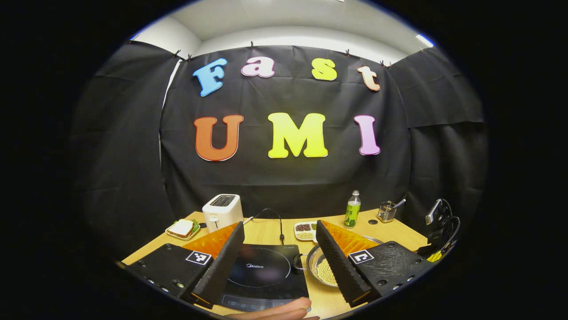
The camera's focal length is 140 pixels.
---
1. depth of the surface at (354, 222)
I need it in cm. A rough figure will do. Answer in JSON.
{"answer_cm": 52}
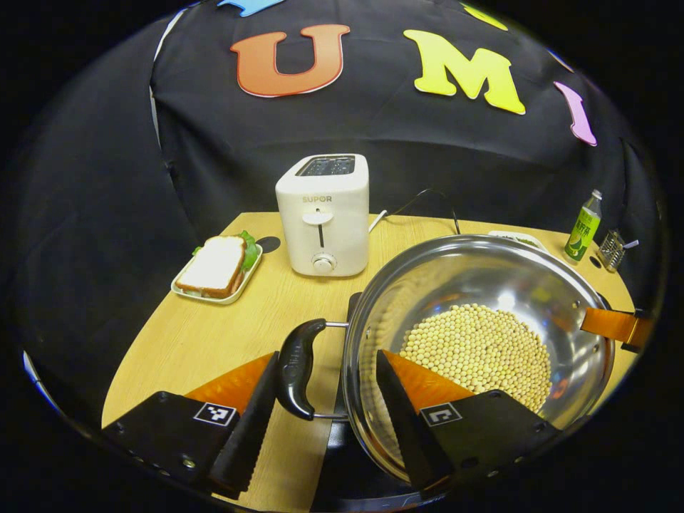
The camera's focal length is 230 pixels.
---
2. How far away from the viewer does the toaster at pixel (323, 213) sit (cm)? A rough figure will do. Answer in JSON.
{"answer_cm": 26}
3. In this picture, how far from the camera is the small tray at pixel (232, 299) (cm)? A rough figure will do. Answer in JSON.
{"answer_cm": 28}
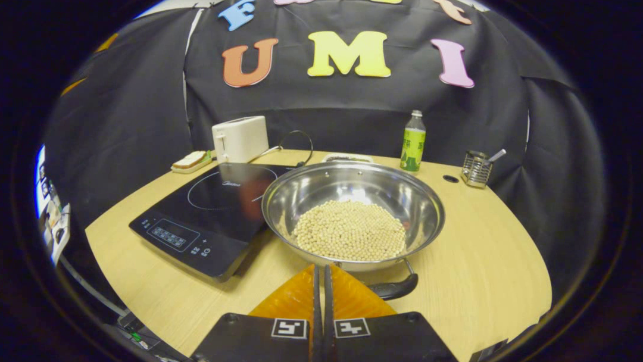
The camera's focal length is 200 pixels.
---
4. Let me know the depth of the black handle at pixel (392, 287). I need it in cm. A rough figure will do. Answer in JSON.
{"answer_cm": 13}
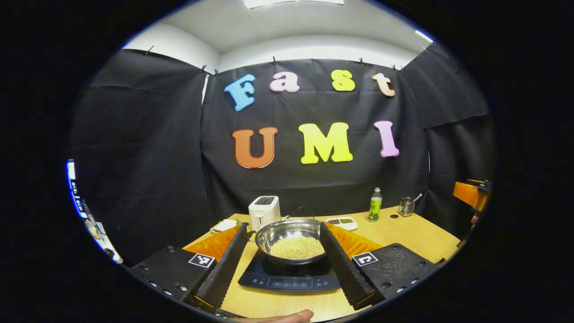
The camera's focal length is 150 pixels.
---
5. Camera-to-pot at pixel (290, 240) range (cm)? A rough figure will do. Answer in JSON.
{"answer_cm": 44}
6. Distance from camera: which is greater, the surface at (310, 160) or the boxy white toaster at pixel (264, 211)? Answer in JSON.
{"answer": "surface at (310, 160)"}
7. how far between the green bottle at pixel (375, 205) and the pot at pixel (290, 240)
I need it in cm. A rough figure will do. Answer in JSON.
{"answer_cm": 45}
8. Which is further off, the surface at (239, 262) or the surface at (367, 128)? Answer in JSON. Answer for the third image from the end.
{"answer": "surface at (367, 128)"}
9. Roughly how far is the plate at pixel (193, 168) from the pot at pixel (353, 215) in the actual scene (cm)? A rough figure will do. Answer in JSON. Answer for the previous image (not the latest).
{"answer_cm": 55}
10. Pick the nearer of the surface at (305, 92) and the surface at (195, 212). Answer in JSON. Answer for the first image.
{"answer": "surface at (195, 212)"}
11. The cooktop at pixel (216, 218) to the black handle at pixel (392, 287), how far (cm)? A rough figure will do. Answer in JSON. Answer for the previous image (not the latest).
{"answer_cm": 26}
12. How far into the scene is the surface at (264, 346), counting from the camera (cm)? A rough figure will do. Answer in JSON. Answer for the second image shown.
{"answer_cm": 23}
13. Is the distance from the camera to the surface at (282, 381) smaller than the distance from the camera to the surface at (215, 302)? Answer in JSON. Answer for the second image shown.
{"answer": true}
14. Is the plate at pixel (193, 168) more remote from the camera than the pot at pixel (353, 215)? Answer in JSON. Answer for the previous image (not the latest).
{"answer": true}
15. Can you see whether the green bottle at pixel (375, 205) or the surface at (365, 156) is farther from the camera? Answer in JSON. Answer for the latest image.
{"answer": "surface at (365, 156)"}
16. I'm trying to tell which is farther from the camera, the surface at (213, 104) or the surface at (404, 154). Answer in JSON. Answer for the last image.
{"answer": "surface at (213, 104)"}
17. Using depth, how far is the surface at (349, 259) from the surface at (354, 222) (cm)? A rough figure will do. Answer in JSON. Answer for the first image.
{"answer_cm": 57}
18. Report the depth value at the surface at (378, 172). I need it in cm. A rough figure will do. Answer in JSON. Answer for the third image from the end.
{"answer_cm": 53}
